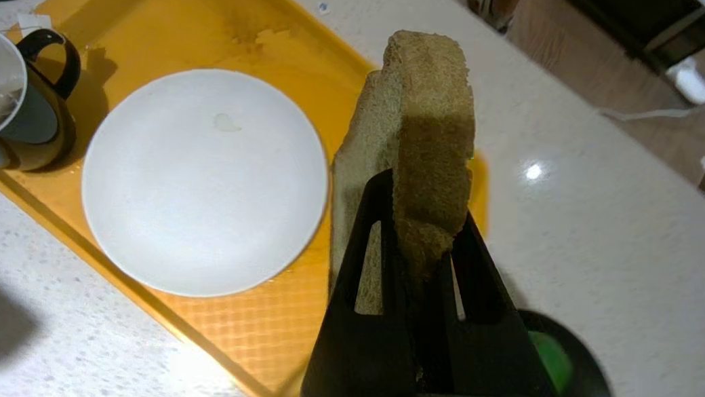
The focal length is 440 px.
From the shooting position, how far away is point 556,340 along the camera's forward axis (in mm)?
396

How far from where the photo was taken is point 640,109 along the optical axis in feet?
4.88

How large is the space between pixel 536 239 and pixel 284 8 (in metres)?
0.34

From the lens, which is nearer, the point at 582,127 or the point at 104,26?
the point at 104,26

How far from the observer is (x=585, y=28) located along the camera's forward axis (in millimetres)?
1528

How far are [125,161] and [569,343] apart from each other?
0.43 meters

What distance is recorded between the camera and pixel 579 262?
0.43 metres

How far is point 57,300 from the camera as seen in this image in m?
0.37

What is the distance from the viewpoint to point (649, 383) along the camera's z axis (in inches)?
16.34

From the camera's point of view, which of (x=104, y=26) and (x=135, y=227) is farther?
(x=104, y=26)

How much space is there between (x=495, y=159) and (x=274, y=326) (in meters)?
0.27

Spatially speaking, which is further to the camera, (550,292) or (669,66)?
(669,66)

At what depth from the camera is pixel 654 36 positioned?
1434mm

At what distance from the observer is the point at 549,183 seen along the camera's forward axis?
1.467 ft

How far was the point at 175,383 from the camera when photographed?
0.37 metres

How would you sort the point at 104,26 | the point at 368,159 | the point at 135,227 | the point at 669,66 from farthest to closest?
the point at 669,66
the point at 104,26
the point at 135,227
the point at 368,159

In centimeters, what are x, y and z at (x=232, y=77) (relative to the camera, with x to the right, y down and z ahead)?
(-10.9, -11.0, 40.8)

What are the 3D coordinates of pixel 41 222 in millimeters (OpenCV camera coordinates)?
(-257, 20, 368)

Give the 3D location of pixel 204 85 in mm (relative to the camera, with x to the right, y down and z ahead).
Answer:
(-134, -103, 404)

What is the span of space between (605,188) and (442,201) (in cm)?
44.5

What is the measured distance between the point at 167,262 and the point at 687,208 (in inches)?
20.91

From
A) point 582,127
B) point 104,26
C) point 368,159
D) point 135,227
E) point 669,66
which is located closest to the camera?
point 368,159

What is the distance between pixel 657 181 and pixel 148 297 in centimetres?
52.4
